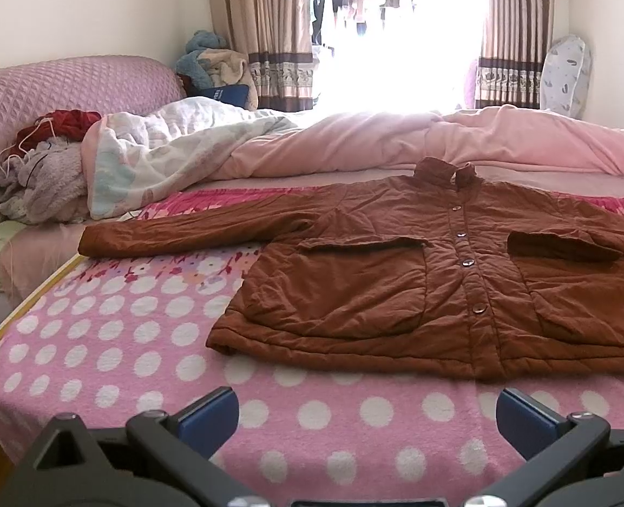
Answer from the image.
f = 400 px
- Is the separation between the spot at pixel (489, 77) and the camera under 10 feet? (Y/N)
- Y
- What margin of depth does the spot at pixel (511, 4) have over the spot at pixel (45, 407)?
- about 5.7 feet
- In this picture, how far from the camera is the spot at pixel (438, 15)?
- about 8.7 feet
